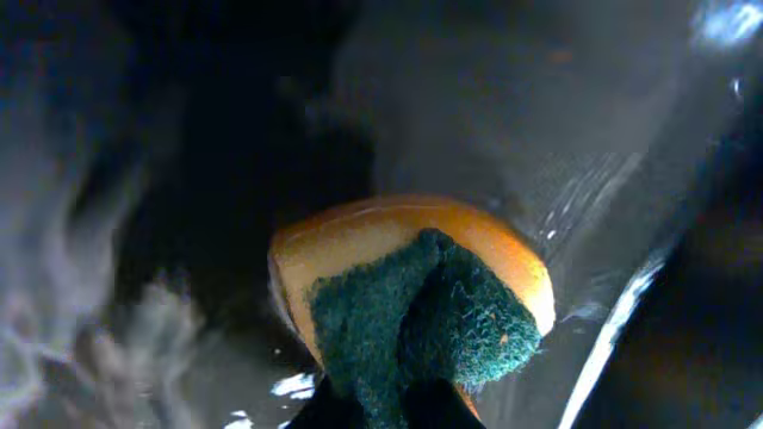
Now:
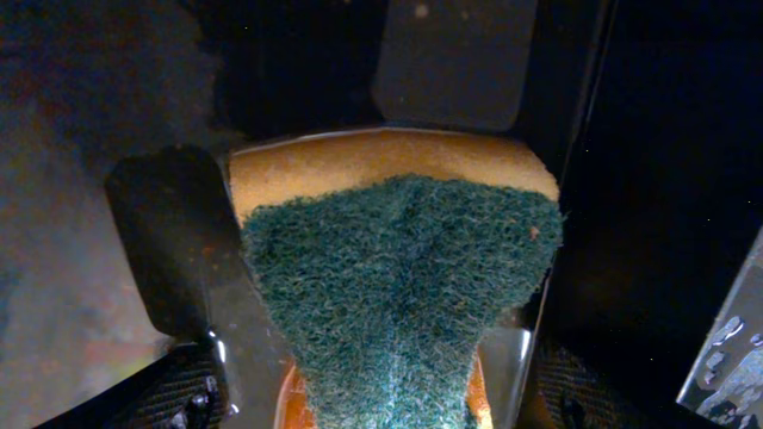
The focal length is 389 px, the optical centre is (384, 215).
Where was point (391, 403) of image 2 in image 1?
out of view
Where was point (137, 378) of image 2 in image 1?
on the gripper
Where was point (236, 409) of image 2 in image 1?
out of view
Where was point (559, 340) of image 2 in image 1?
on the gripper
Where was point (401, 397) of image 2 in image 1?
out of view
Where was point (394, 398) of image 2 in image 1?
out of view
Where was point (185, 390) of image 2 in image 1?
on the gripper
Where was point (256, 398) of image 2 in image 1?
out of view
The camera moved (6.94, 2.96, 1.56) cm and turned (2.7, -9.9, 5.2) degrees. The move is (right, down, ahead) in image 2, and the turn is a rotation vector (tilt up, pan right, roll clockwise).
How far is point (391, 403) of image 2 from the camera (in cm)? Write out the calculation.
Match in image 1: out of view, so can't triangulate
Depth by eye ~ 7.8 cm
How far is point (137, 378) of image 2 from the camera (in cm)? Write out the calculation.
Match in image 1: it moves with the camera, so can't triangulate
Depth by eye ~ 6.8 cm
